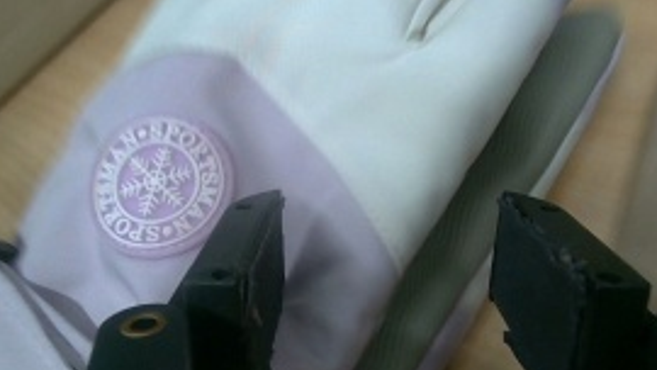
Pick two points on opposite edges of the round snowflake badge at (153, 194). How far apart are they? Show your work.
Physical size: about 2.8 cm
Endpoints: (115, 242), (203, 132)
Apparent size = sqrt((203 - 115)^2 + (242 - 132)^2) = 141 px
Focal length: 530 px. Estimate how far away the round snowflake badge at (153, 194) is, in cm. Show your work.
Distance from the camera = focal length * physical size / apparent size = 530 * 2.8 / 141 = 10.5 cm
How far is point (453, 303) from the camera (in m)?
0.129
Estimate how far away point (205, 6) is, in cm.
13.2
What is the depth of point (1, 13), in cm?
25.1
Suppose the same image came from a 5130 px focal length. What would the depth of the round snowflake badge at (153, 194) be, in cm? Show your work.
Distance from the camera = focal length * physical size / apparent size = 5130 * 2.8 / 141 = 101.9 cm
